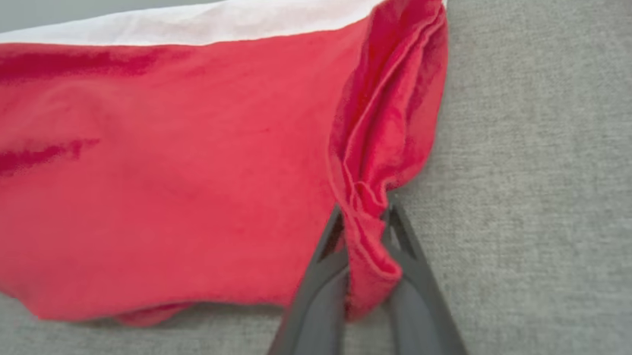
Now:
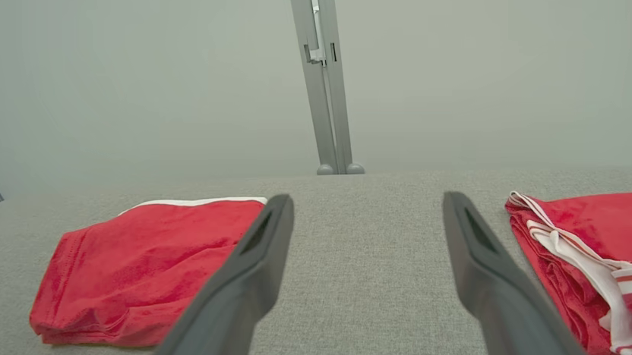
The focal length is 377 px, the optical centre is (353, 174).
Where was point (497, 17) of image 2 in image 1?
out of view
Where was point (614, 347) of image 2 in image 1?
out of view
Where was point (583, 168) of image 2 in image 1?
out of view
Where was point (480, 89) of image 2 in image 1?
out of view
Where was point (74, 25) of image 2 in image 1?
out of view
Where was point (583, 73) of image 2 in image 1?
out of view
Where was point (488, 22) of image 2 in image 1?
out of view
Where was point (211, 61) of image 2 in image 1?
out of view
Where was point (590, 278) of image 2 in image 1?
out of view
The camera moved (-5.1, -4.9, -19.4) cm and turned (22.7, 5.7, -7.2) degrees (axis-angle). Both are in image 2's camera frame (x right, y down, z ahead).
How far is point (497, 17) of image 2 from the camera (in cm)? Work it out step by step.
In image 1: out of view, so can't triangulate
Depth by eye ≈ 65.5 cm
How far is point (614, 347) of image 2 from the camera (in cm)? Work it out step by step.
In image 1: out of view, so can't triangulate
Depth by eye ≈ 24.2 cm
